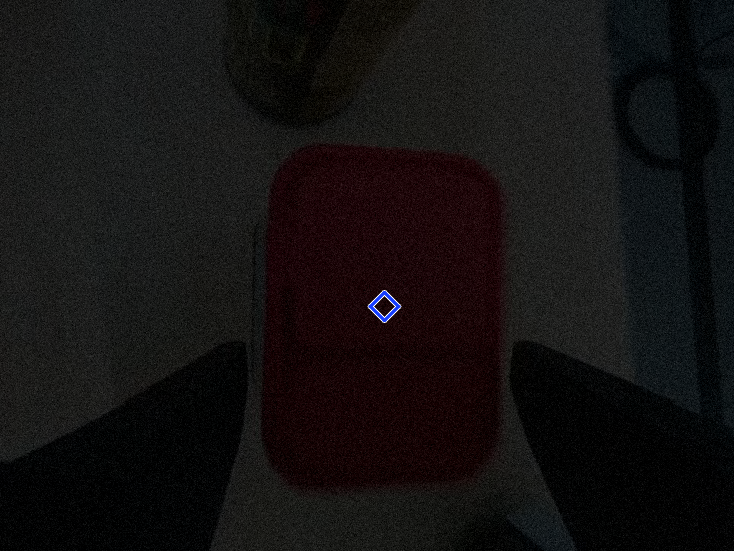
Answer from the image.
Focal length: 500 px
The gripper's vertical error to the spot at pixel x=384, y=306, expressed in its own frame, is 1.7 centimetres up.
